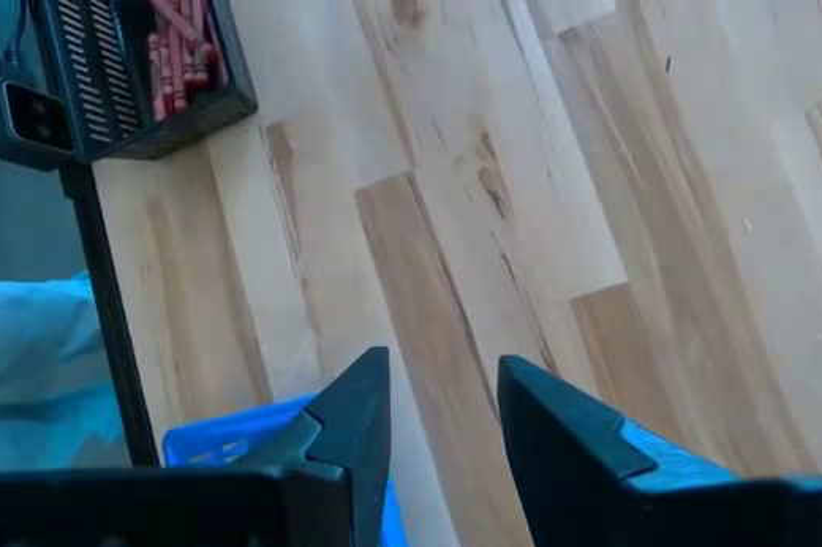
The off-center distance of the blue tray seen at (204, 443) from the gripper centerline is 4.7 in left.
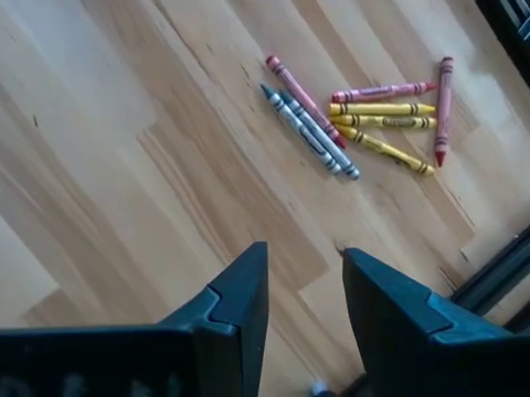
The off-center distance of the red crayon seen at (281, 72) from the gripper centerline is 0.4 in left.
